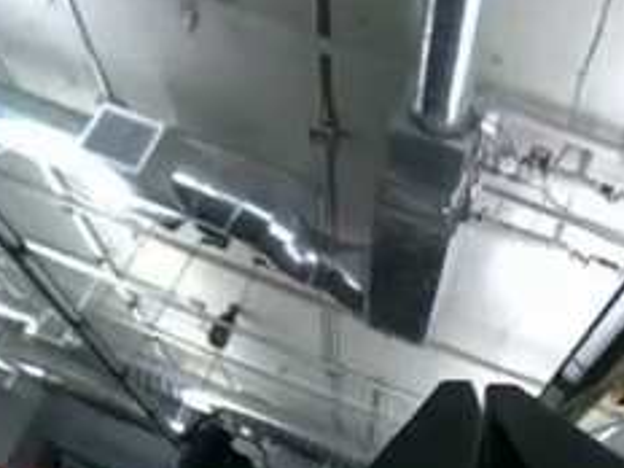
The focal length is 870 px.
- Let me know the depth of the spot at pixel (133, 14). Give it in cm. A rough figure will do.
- 271 cm
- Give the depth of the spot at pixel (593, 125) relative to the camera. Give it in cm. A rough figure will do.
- 220 cm
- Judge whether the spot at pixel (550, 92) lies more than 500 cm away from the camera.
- nope
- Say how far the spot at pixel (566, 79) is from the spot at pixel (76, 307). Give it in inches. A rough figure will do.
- 138 in
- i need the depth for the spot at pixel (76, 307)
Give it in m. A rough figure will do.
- 4.93 m
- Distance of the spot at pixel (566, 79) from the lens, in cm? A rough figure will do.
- 210 cm
